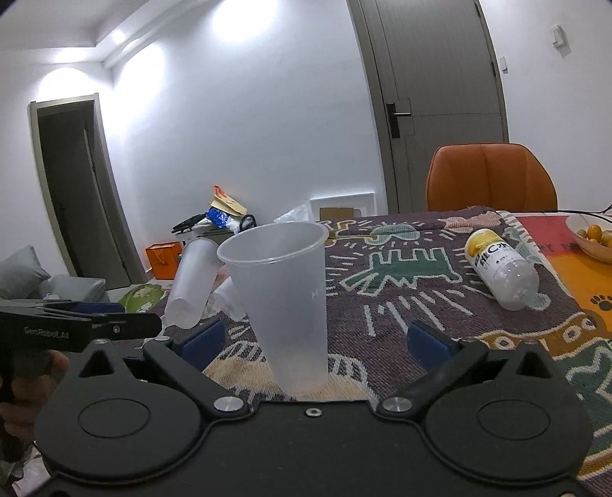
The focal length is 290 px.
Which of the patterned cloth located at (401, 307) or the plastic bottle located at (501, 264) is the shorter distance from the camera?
The plastic bottle sits closer.
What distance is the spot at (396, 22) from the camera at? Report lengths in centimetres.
That's 134.7 centimetres.
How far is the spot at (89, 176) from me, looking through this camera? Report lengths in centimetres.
About 223.3 centimetres from the camera.
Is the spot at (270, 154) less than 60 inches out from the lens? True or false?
False
